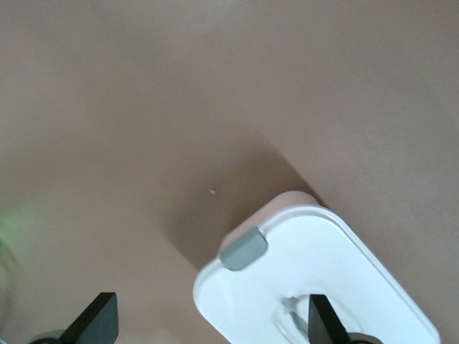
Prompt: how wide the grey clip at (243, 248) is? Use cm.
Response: 3.7 cm

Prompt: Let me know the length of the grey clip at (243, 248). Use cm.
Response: 6.7 cm

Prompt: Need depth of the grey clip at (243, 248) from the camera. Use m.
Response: 0.410 m

